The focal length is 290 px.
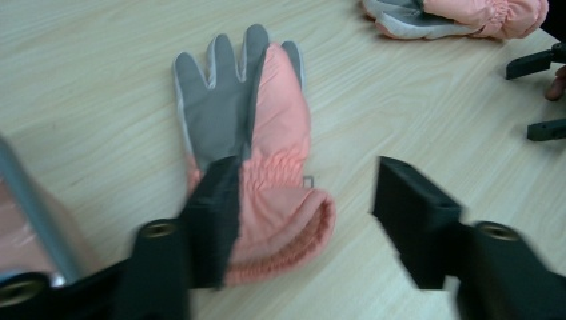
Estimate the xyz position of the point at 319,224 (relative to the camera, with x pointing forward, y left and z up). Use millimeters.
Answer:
(185, -23, -41)

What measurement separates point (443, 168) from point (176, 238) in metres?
0.264

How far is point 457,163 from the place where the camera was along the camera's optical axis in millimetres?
271

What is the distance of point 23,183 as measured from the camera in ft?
0.376

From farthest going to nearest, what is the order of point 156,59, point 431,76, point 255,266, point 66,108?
point 431,76, point 156,59, point 66,108, point 255,266

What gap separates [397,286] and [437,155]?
0.130m

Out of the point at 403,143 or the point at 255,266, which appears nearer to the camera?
the point at 255,266

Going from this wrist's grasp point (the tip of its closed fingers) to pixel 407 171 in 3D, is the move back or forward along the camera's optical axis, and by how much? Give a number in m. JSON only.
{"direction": "back", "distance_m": 0.024}

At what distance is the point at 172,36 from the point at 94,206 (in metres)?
0.177

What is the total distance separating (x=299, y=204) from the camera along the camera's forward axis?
175 mm

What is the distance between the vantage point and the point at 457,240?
0.072 meters

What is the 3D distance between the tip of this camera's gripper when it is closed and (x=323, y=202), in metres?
0.070

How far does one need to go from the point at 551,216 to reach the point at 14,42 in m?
0.500

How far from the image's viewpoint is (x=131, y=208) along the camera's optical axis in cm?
20.2

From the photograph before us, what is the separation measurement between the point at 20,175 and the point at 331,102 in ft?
0.761

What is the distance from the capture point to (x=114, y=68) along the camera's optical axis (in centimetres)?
25.4

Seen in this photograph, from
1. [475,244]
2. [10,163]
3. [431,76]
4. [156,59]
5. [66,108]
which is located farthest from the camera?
[431,76]

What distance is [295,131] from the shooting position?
0.207 metres

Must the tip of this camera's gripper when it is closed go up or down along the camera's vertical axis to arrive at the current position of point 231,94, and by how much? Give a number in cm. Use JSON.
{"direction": "up", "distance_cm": 6.0}

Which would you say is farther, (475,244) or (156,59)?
(156,59)

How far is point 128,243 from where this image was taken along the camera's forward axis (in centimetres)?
19.2

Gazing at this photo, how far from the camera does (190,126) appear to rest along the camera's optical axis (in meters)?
0.212

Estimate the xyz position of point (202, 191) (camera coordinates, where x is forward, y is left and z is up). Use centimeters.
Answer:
(7.9, 2.2, -0.9)

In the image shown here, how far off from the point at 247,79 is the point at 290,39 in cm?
10.2

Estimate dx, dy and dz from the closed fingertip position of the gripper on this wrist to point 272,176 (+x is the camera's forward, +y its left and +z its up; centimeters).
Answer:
(8.3, 1.6, -0.4)

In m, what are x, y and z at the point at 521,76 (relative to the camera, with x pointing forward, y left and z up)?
(0.339, -0.281, 0.099)

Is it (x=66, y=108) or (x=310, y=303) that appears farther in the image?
(x=66, y=108)
